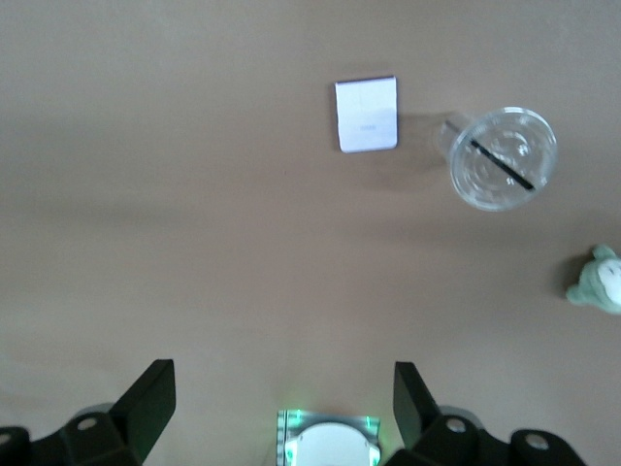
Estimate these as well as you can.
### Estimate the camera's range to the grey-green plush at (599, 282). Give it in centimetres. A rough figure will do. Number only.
51

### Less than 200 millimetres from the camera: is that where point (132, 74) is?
no

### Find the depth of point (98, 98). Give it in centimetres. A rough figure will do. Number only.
49

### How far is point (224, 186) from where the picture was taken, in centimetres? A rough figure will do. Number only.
54

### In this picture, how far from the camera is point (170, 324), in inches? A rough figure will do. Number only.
25

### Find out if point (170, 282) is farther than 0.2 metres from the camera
yes

